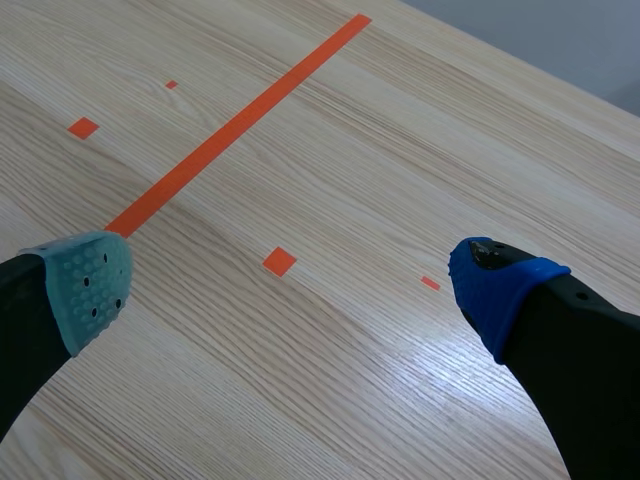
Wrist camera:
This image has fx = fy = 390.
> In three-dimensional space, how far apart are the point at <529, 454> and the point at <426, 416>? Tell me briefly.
That's roughly 7.4 cm.
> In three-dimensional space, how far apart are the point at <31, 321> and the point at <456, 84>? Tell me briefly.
That's roughly 45.1 cm.
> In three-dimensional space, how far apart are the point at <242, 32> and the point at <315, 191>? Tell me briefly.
That's roughly 22.2 cm.
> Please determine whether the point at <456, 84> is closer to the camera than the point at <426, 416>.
no
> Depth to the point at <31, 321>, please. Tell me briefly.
Estimated at 7.9 cm.
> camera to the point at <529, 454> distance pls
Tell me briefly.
The depth is 26.1 cm.
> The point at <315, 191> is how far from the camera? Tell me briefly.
I'd estimate 34.0 cm.
